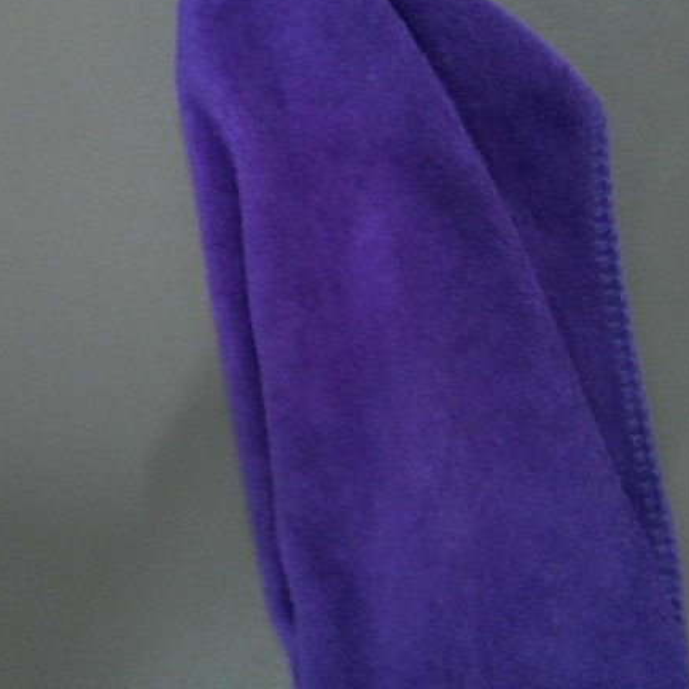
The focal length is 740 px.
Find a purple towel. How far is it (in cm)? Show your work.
Position in the image: (462, 522)
Opposite edges: (221, 343), (622, 276)
Size in the image = √((622 − 221)² + (343 − 276)²) = 407 px
Physical size ≈ 10.0 cm
Depth = focal length × physical size ÷ size in the image = 740 × 10.0 ÷ 407 = 18.2 cm
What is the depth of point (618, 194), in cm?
18.7
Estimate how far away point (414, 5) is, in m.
0.17
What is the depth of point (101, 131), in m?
0.19
